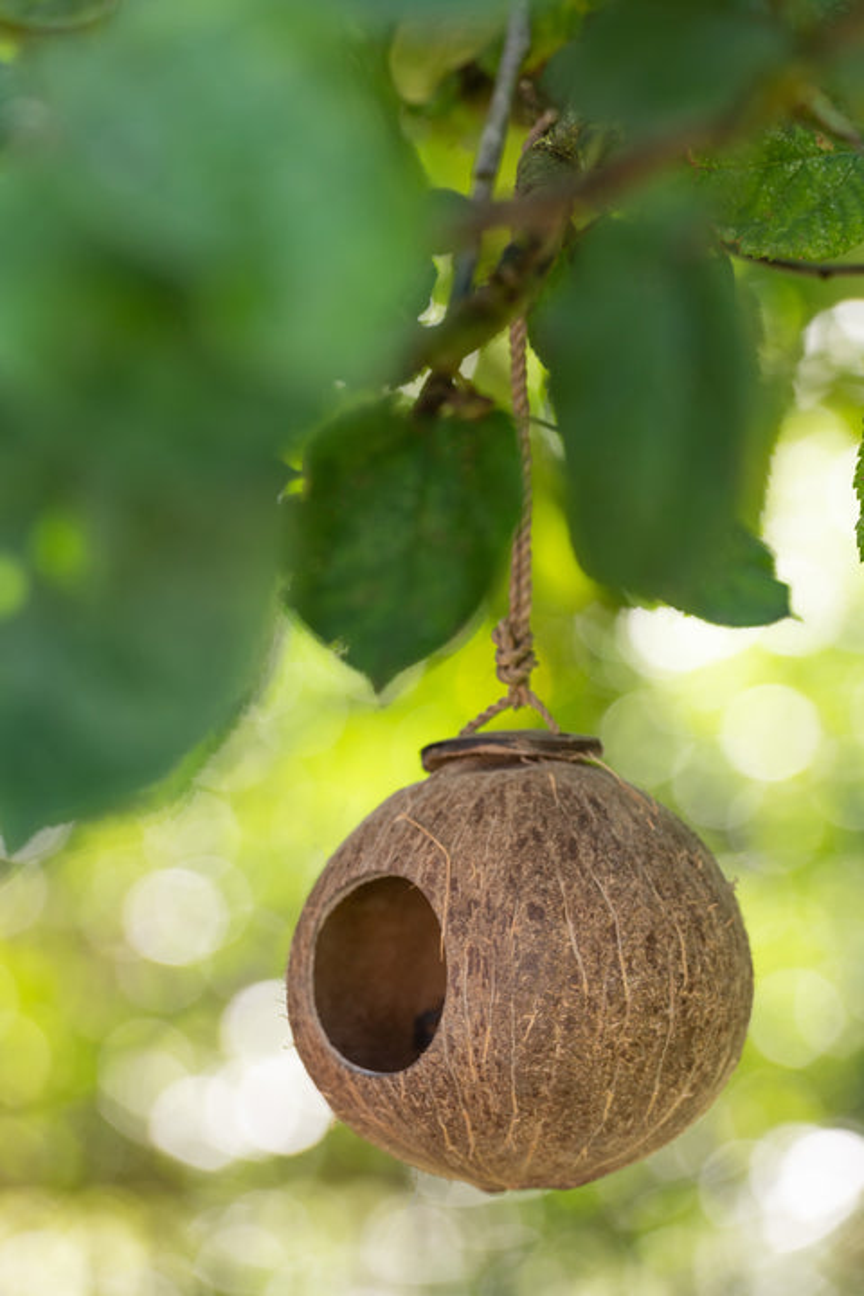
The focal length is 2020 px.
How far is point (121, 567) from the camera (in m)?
0.242
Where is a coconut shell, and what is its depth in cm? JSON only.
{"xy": [519, 971], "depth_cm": 50.0}
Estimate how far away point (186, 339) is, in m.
0.237
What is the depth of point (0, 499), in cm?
24.4
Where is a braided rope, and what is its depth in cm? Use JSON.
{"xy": [519, 573], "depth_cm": 53.9}
